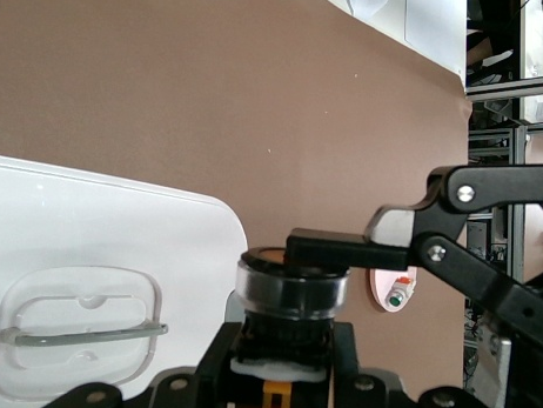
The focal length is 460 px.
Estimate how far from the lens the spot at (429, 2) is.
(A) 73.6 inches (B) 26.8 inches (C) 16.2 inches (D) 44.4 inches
(D) 44.4 inches
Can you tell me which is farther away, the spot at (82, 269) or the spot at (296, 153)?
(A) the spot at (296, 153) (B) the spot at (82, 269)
(A) the spot at (296, 153)
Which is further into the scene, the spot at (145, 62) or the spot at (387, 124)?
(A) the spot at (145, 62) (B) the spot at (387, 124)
(B) the spot at (387, 124)
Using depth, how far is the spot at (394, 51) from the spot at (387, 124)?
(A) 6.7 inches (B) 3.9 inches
(A) 6.7 inches
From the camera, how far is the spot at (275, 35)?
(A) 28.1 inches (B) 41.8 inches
(A) 28.1 inches
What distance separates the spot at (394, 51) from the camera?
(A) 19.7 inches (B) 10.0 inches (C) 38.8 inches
(C) 38.8 inches
